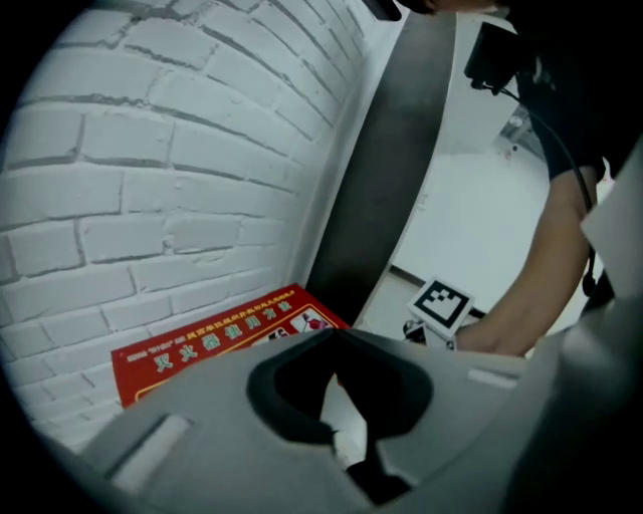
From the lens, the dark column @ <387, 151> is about 0.321 m away.
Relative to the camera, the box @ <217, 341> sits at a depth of 0.168 m.
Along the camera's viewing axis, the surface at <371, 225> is 0.368 m out.
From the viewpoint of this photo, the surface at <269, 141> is 0.217 m away.
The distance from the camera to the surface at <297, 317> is 0.269 m.
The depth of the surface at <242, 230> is 0.262 m.
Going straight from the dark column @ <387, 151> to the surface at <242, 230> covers 0.385 m.
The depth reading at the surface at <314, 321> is 0.277 m.
